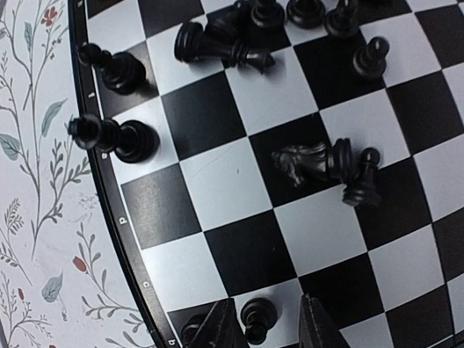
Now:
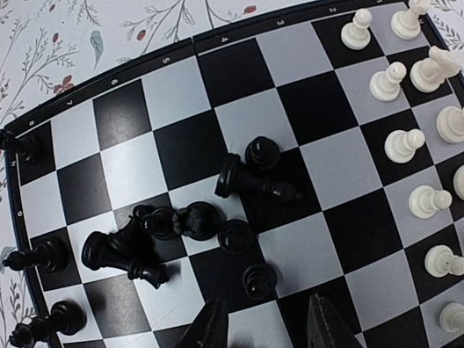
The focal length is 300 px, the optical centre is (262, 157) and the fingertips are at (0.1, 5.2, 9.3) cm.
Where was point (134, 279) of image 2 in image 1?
[235, 66]
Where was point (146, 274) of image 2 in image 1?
[250, 58]
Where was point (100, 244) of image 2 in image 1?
[197, 31]
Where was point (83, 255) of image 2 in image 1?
[176, 44]
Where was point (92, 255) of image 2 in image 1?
[188, 42]
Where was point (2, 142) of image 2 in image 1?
out of view
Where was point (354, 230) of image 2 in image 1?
[442, 32]
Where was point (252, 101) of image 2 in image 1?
out of view
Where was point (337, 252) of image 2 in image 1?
[432, 48]
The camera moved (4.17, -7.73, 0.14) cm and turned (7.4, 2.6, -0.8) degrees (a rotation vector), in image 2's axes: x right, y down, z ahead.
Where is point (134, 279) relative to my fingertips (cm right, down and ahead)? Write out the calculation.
In image 1: (235, 66)
Lens distortion: too large to triangulate
Depth by eye ≈ 12.0 cm
Right of the camera ≈ -5.8 cm
Down from the camera ≈ 5.5 cm
From the fingertips = (right, down, depth) - fingertips = (-5.8, 5.5, 12.0) - (0.1, 5.2, 9.3) = (-5.9, 0.3, 2.7) cm
If I closed now, would that point be between the fingertips? no
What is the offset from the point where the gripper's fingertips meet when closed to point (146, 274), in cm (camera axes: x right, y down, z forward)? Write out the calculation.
In image 1: (250, 58)
Lens distortion: too large to triangulate
Depth by eye ≈ 11.8 cm
Right of the camera ≈ -5.1 cm
Down from the camera ≈ 5.1 cm
From the fingertips = (right, down, depth) - fingertips = (-5.1, 5.1, 11.8) - (0.1, 5.2, 9.3) = (-5.2, -0.1, 2.5) cm
If I closed now, would that point be between the fingertips? no
